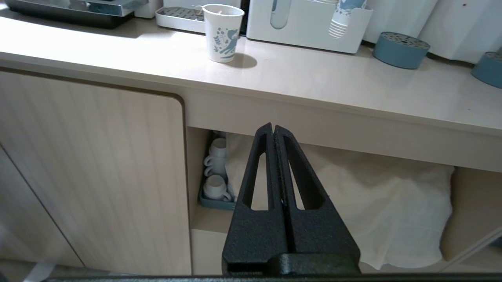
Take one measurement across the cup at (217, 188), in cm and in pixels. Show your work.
True size ≈ 7.3 cm
Opposite edges: (216, 199), (220, 176)
Size in the image = √((220 − 216)² + (199 − 176)²) = 23 px
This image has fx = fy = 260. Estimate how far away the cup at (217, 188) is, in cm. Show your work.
Distance = focal length × true size / size in the image = 260 × 7.3 / 23 = 82.5 cm
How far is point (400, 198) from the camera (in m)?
0.73
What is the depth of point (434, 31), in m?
0.68
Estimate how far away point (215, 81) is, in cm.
43.7
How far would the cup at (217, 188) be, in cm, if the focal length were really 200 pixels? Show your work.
Distance = focal length × true size / size in the image = 200 × 7.3 / 23 = 63.5 cm
